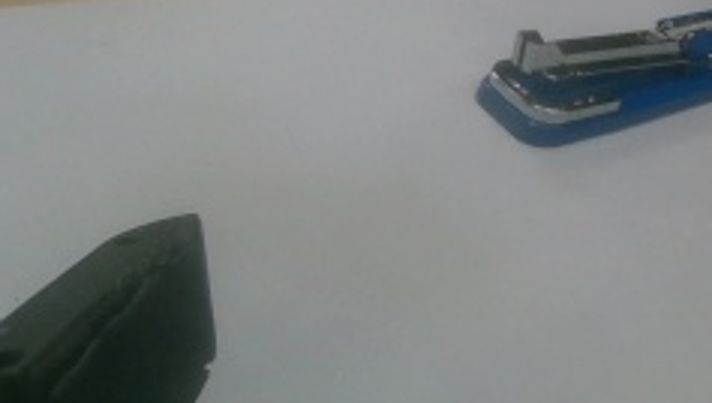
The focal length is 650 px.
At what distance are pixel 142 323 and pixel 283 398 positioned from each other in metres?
0.12

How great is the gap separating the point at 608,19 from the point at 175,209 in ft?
0.97

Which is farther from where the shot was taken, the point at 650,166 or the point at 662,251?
the point at 650,166

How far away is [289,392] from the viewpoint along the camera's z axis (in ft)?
0.62

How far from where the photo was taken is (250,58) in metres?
0.34

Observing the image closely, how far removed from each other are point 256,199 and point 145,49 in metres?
0.14

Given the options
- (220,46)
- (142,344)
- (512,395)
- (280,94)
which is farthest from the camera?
(220,46)

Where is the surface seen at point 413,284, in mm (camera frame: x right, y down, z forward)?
(20, 28, 221)

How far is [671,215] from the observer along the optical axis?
252mm

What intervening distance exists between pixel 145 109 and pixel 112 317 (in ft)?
0.81

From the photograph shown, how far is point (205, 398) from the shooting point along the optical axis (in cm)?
18.8

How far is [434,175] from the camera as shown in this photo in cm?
27.0

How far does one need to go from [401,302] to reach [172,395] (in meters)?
0.14

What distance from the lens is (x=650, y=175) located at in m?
0.27

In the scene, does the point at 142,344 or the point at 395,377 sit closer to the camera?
the point at 142,344

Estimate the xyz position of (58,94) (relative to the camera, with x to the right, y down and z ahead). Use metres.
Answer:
(-0.131, -0.048, 0.311)

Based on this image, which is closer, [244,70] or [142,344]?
[142,344]

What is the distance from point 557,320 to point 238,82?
0.631 feet

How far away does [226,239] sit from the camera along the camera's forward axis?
23.9 centimetres

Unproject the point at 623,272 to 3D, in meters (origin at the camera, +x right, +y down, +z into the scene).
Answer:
(0.097, 0.026, 0.227)

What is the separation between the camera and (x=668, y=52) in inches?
12.36

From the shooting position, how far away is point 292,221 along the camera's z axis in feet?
0.81

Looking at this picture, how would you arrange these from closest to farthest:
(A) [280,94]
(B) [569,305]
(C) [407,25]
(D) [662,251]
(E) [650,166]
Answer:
(B) [569,305], (D) [662,251], (E) [650,166], (A) [280,94], (C) [407,25]
